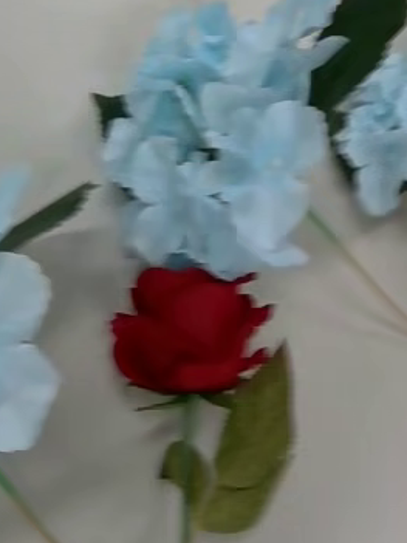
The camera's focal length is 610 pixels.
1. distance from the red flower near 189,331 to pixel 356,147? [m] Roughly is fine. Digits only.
0.19
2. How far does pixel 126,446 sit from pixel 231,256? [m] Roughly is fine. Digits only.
0.12
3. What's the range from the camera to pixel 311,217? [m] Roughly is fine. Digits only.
0.42
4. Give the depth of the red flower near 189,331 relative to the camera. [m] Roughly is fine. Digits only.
0.28
